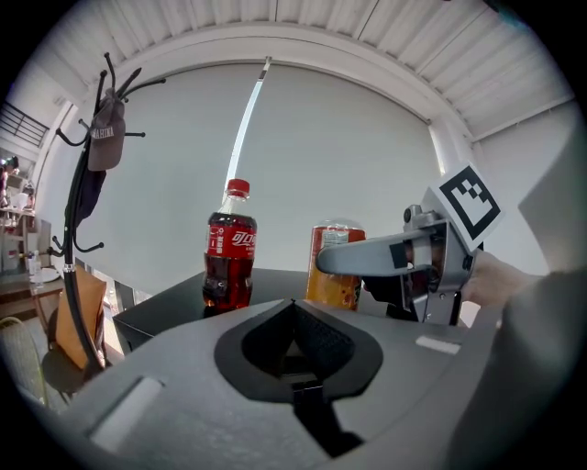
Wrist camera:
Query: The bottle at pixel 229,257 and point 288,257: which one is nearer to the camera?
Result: the bottle at pixel 229,257
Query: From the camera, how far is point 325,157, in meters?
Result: roughly 0.716m
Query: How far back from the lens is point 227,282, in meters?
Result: roughly 0.139m
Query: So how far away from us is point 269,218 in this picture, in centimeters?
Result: roughly 65.9cm
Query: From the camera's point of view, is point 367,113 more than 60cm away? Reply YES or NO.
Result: YES
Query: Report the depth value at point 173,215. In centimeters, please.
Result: roughly 58.6cm
